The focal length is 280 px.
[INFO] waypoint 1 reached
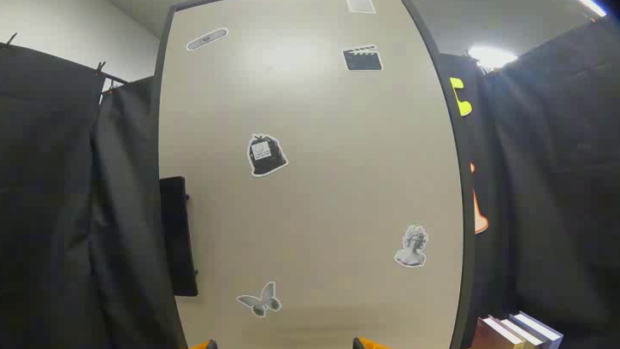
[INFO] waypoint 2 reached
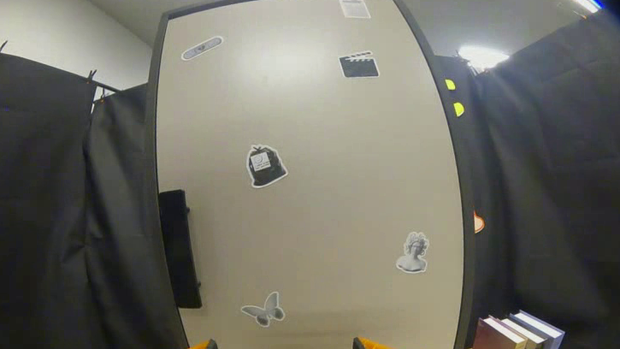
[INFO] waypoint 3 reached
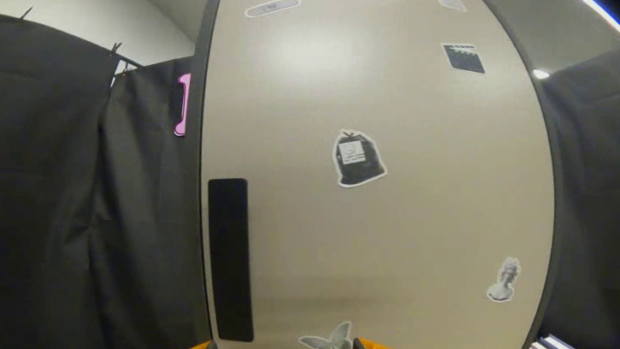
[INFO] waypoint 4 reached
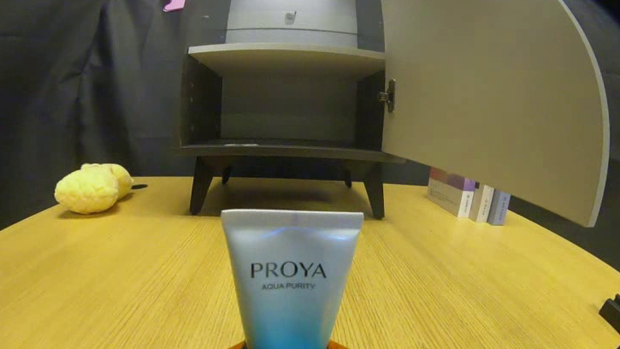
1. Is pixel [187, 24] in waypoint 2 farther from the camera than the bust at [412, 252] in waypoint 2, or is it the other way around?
Pixel [187, 24] in waypoint 2.
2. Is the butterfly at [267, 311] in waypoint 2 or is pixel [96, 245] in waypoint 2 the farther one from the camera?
Pixel [96, 245] in waypoint 2.
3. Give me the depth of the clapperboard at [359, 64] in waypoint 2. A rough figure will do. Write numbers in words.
Three hundred twenty-four millimetres.
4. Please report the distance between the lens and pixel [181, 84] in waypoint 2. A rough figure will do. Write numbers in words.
Three hundred twenty-six millimetres.
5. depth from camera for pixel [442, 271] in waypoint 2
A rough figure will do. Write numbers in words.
Two hundred eighty-one millimetres.
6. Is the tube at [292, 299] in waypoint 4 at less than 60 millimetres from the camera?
Nope.
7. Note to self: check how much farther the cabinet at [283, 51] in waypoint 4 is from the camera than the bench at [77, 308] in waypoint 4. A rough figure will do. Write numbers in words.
Two hundred sixty-five millimetres.
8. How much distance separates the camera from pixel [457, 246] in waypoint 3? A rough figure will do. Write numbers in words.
Two hundred fifteen millimetres.
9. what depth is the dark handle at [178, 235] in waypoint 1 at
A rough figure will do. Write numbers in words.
Two hundred eighty-seven millimetres.
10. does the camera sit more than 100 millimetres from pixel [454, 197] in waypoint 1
Yep.
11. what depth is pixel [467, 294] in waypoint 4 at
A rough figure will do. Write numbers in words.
Two hundred twenty-eight millimetres.
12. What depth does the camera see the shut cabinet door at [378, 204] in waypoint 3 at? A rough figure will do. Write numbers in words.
Two hundred twenty-three millimetres.
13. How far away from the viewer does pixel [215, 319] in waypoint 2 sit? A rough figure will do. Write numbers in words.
Two hundred seventy-five millimetres.
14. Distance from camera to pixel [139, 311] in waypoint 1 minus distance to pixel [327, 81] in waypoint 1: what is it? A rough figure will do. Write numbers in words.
Five hundred thirty-three millimetres.
